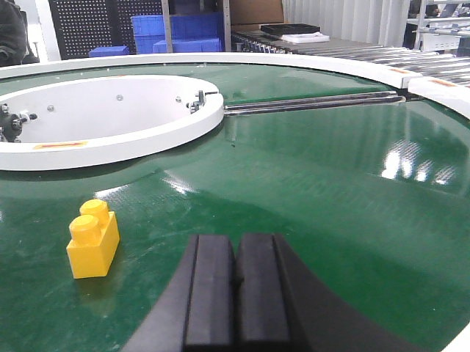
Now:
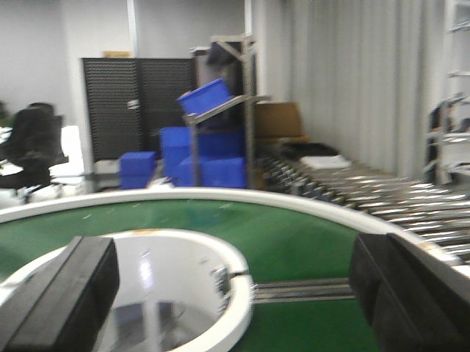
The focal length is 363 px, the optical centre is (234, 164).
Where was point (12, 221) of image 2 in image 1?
out of view
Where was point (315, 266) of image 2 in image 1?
[288, 92]
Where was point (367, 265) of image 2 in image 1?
on the gripper
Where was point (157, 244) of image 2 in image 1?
[131, 87]
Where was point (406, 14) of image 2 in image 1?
out of view
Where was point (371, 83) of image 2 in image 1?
out of view
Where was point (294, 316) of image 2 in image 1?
[265, 118]
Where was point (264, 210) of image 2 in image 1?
[240, 66]
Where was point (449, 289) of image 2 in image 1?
on the gripper
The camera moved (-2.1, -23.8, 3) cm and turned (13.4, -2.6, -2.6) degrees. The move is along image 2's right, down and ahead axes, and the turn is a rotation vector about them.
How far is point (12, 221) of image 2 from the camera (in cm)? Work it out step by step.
Same point in image 1: out of view, so can't triangulate
Depth ≈ 142.5 cm
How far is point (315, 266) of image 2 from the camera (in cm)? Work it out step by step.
Same point in image 1: (288, 92)
Lens distortion: small
Without the rotation = (288, 92) rotated by (-13.4, 2.6, 2.6) degrees = (305, 180)
Parallax in y = 180 − 266 = -86 px
Pixels from centre = 180 − 164 = 16 px
Depth = (focal length × move down − pixels from centre × move ahead) ÷ parallax = (363 × (-23.8) − 16 × 3) ÷ (-86) = (-8639.4 − 48) ÷ (-86) = -8687.4 ÷ (-86) = 101.0 cm
